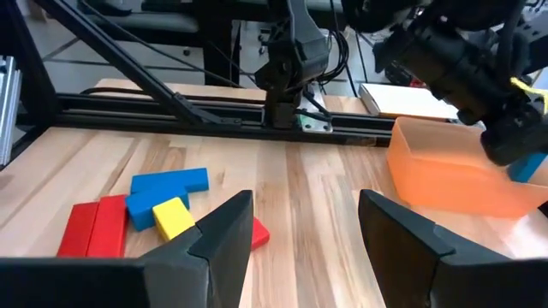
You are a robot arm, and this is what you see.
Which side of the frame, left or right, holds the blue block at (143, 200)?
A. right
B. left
B
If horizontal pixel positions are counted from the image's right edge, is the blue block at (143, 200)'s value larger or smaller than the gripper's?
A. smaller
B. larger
B
